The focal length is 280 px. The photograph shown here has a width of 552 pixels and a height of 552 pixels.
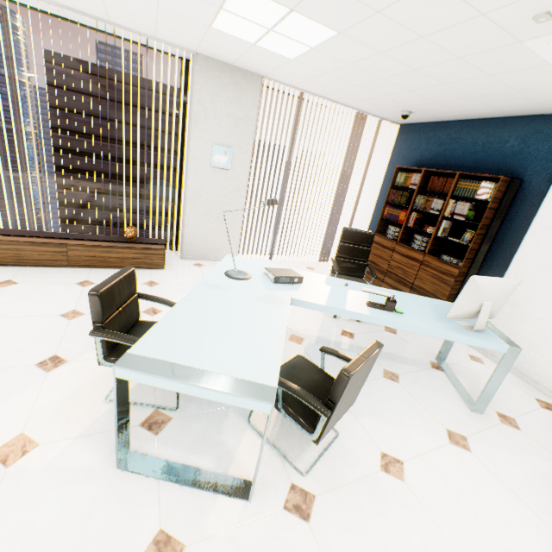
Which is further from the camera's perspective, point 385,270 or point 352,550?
point 385,270

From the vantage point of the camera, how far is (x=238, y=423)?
2023mm

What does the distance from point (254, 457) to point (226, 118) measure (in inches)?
172

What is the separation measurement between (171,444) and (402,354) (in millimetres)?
2665

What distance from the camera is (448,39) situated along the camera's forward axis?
2277 millimetres

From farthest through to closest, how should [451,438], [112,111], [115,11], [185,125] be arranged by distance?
[112,111], [185,125], [115,11], [451,438]

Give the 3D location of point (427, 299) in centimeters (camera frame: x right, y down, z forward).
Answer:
(166, 26, 303)

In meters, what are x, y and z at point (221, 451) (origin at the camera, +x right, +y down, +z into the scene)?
(-0.36, 1.15, 1.81)

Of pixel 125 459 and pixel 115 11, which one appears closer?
pixel 125 459

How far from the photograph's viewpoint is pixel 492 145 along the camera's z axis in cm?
396

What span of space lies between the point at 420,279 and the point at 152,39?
5.08m

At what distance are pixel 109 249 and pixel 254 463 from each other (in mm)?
3405

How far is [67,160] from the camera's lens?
4775cm

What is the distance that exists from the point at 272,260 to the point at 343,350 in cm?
297

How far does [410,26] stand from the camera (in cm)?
221

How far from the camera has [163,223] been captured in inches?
2280

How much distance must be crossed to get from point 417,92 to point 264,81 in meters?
2.31

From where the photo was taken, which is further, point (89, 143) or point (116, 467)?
point (89, 143)

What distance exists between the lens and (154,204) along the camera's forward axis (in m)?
55.8

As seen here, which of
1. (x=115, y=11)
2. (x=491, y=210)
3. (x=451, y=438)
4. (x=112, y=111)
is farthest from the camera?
(x=112, y=111)

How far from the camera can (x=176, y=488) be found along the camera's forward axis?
1.57 metres

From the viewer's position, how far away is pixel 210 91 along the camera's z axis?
13.1 feet

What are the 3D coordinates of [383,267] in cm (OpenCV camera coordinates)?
(202, -15, 519)
